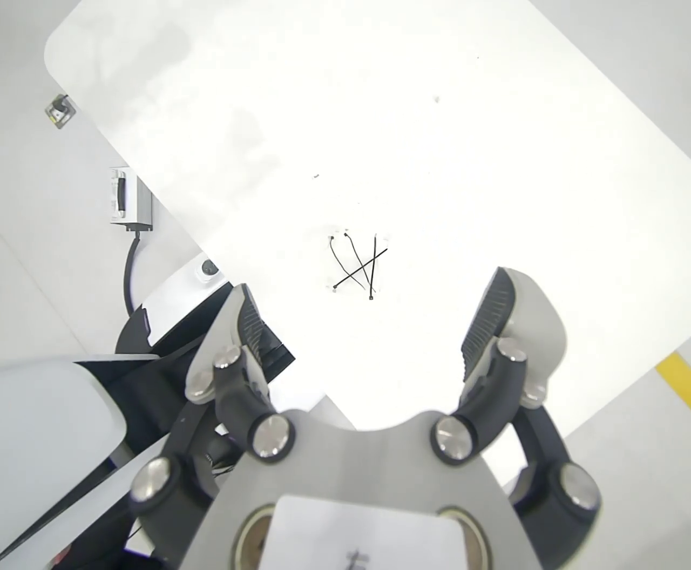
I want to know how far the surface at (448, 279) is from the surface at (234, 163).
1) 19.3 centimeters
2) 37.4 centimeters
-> 2
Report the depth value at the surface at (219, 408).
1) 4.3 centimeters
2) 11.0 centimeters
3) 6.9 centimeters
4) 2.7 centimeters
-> 3
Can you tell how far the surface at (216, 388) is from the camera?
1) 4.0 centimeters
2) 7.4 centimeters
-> 2
